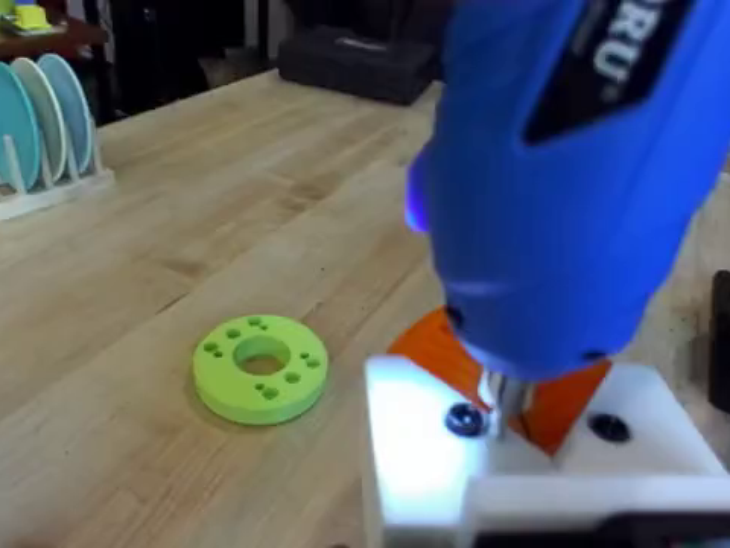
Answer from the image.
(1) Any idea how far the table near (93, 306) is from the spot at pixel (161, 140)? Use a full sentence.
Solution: The 3D distance between the table near (93, 306) and the spot at pixel (161, 140) comes to 12.6 in.
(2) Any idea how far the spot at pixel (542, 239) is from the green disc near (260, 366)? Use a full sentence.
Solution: The 3D distance between the spot at pixel (542, 239) and the green disc near (260, 366) comes to 12.0 in.
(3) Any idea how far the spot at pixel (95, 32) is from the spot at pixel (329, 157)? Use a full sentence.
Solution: The 3D distance between the spot at pixel (95, 32) and the spot at pixel (329, 157) comes to 42.2 in.
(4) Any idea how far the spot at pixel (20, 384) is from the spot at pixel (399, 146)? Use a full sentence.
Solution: The 3D distance between the spot at pixel (20, 384) and the spot at pixel (399, 146) comes to 20.7 in.
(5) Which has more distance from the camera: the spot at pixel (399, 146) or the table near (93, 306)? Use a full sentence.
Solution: Out of the table near (93, 306) and the spot at pixel (399, 146), the one further from the camera is the spot at pixel (399, 146).
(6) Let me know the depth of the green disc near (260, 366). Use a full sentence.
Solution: The distance between the lens and the green disc near (260, 366) is 15.0 in.
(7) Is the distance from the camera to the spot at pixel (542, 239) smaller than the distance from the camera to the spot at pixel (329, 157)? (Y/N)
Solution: Y
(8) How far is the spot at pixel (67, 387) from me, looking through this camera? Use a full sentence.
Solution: From the viewpoint of this photo, the spot at pixel (67, 387) is 13.8 in away.
